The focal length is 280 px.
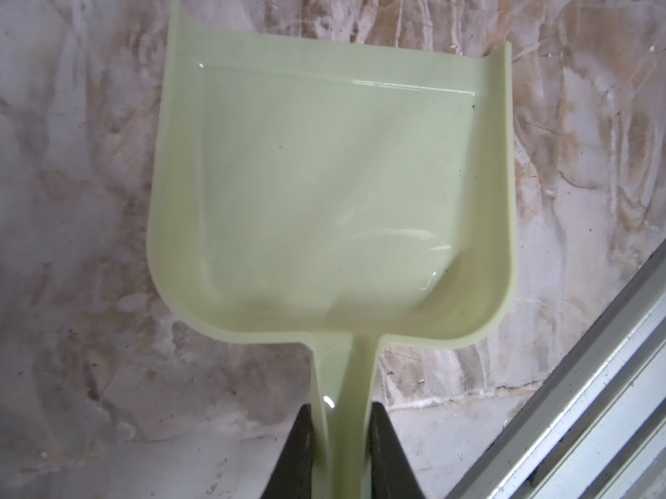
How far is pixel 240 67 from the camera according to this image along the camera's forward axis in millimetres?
118

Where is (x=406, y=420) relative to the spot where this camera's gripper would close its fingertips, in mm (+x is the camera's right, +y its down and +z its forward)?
(34, 21, 38)

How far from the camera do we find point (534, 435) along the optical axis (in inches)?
5.28

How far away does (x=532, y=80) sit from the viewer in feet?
0.414

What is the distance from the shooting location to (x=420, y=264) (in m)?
0.119

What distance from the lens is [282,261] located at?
0.115 m

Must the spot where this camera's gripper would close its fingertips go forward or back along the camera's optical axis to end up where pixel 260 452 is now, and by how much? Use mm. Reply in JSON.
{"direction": "forward", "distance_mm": 34}

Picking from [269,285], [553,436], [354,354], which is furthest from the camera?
[553,436]

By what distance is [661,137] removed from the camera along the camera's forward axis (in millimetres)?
131

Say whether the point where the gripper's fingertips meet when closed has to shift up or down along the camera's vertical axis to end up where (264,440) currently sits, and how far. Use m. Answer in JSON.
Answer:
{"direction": "down", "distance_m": 0.027}

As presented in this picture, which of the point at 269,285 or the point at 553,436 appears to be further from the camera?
the point at 553,436

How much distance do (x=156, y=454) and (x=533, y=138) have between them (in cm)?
21.6

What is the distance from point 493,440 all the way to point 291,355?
0.107m

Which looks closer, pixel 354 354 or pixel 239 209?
pixel 354 354

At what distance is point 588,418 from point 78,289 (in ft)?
0.808

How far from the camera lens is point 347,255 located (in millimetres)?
117

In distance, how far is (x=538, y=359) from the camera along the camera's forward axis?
0.132m

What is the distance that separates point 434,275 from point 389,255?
0.83 inches

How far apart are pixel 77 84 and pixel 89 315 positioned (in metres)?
0.088

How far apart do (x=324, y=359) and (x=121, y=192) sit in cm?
10.5

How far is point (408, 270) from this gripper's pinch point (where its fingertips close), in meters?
0.062

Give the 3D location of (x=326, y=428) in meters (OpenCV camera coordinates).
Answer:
(-0.002, 0.048, 0.078)

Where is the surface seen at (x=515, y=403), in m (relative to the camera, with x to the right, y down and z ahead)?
(0.089, 0.070, 0.132)

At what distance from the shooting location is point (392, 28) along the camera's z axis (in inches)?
4.81

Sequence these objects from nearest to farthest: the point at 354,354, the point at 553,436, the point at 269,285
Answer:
1. the point at 354,354
2. the point at 269,285
3. the point at 553,436

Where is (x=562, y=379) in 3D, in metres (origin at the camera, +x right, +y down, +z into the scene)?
(0.115, 0.061, 0.135)
